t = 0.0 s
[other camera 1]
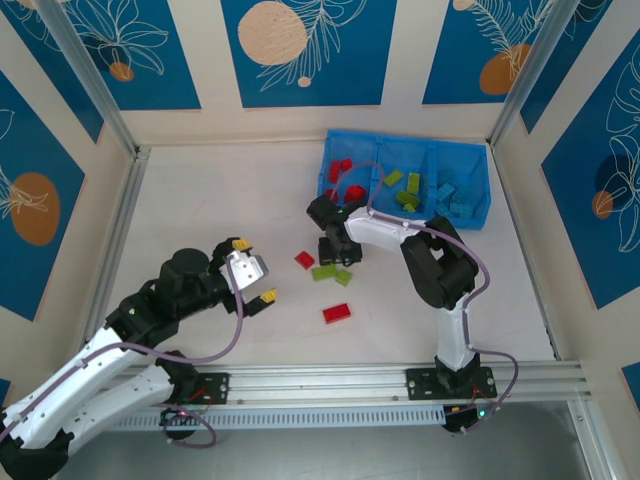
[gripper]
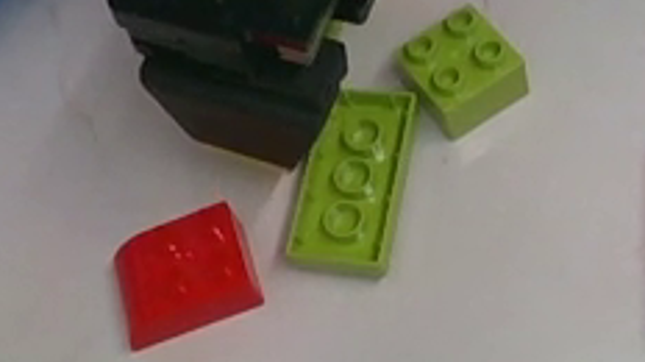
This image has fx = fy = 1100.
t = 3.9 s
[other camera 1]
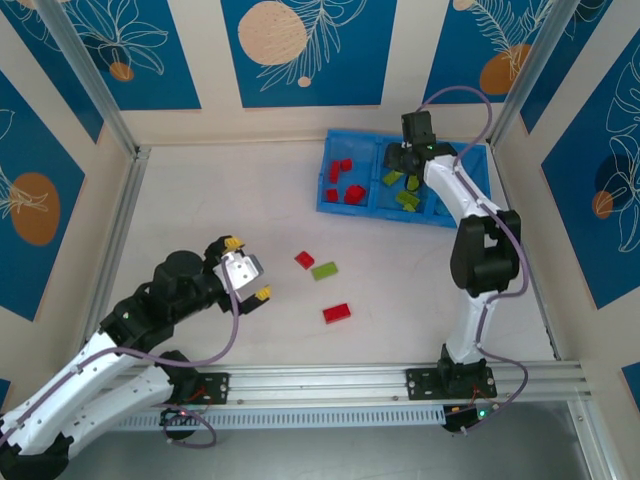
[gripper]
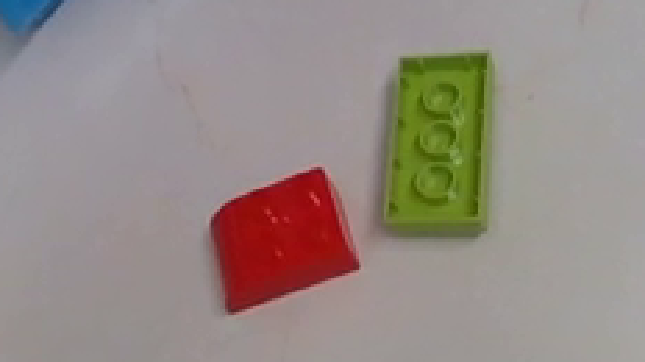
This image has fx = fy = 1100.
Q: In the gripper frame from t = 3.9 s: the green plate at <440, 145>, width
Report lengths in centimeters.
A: ~3.2 cm.
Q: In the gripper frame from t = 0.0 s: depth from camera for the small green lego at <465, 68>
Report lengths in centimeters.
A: ~35.9 cm.
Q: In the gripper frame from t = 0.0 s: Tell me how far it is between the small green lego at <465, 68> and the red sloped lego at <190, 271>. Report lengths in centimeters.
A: ~11.2 cm.
